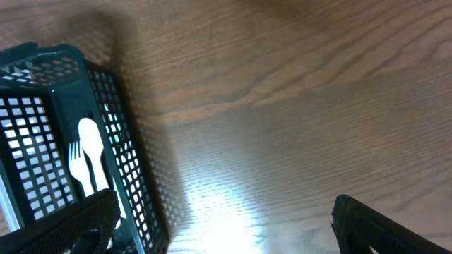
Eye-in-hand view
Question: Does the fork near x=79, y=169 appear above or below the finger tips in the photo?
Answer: Above.

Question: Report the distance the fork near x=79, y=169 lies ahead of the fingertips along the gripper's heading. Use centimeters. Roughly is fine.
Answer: 19

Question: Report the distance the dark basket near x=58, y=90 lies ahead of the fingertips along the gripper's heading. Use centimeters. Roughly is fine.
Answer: 23

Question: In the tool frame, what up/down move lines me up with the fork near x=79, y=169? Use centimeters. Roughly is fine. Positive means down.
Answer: 11

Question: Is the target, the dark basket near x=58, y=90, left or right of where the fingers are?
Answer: left

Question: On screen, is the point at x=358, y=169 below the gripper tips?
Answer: No.

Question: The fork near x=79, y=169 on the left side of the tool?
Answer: Yes.

